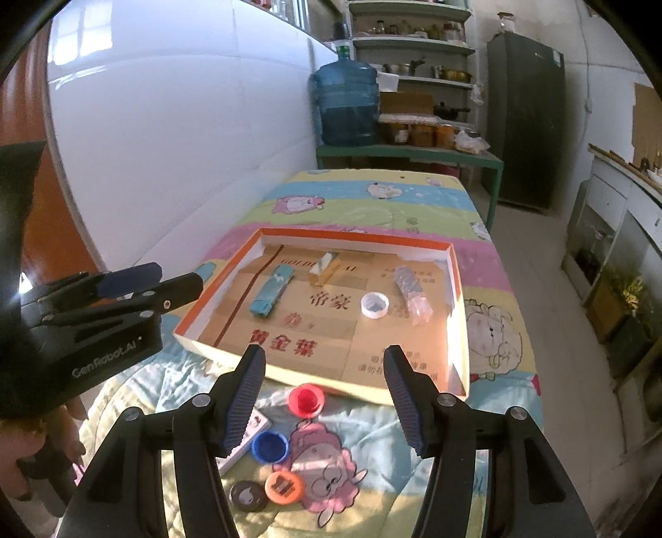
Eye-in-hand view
Which one is less deep in the scene, the red cap at 305,399 or the dark disc at 247,495?
The dark disc.
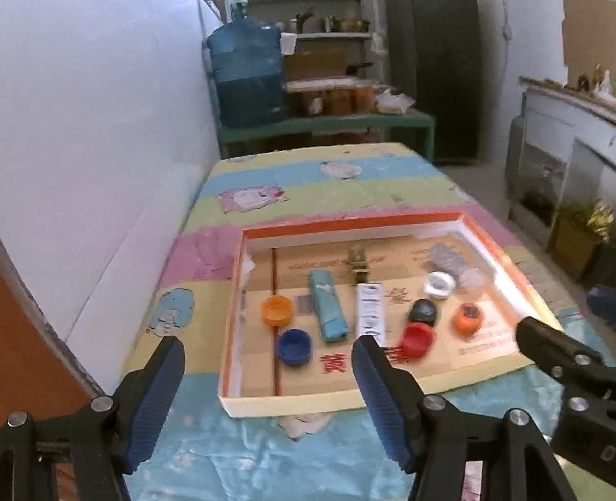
Which one is less deep in the scene, the red cap at 417,341 or the cardboard tray at 289,405?
The cardboard tray.
